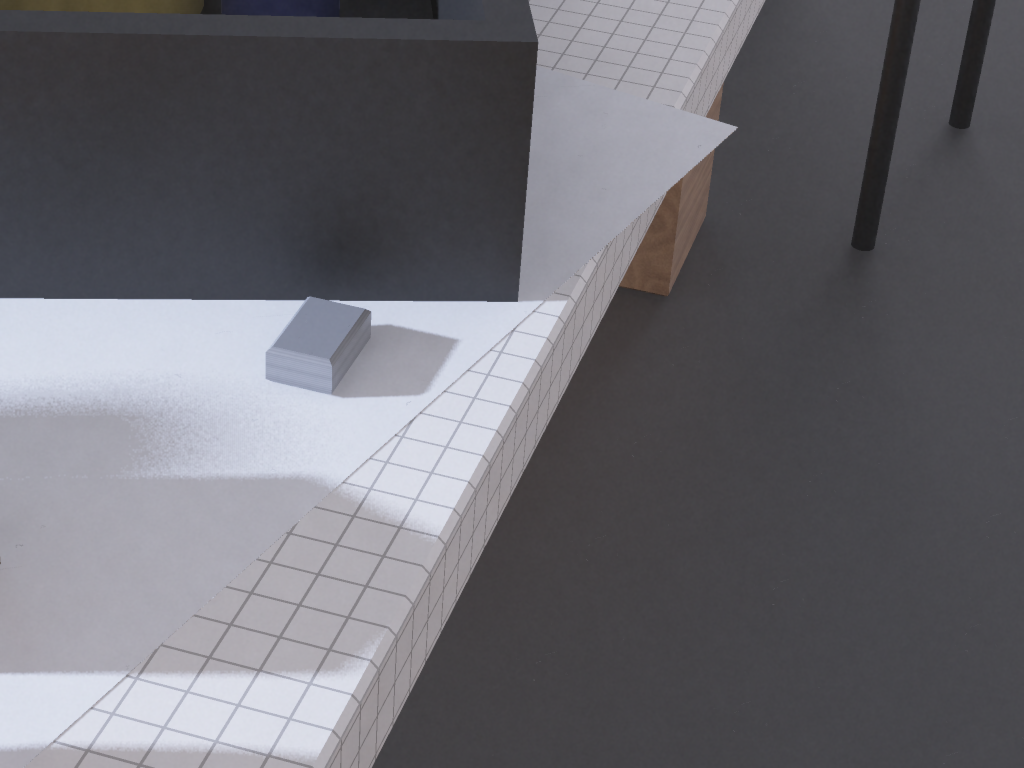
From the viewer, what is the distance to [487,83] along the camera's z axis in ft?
1.710

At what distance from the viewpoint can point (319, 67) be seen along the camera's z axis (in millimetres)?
515

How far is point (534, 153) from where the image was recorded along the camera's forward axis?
0.628 metres

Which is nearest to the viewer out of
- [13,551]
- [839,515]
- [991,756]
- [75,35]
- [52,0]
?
[13,551]

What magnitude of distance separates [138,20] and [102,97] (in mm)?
21

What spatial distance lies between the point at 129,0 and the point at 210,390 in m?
0.188

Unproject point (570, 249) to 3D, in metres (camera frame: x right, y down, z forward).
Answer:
(0.016, -0.037, 0.583)

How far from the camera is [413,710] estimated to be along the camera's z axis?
1.790 meters

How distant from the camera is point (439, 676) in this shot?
1828 mm

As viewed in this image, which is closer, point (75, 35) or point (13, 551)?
point (13, 551)

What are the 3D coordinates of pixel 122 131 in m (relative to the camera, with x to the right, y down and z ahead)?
(-0.096, -0.062, 0.519)

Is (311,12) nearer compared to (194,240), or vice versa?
(194,240)

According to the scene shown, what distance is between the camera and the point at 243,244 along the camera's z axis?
0.541 metres

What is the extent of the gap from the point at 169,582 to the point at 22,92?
0.135 metres

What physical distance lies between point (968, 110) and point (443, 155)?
2335 mm

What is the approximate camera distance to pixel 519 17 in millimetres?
528

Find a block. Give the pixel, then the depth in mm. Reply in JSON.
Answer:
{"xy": [318, 345], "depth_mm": 515}

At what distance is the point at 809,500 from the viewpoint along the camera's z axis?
2075mm
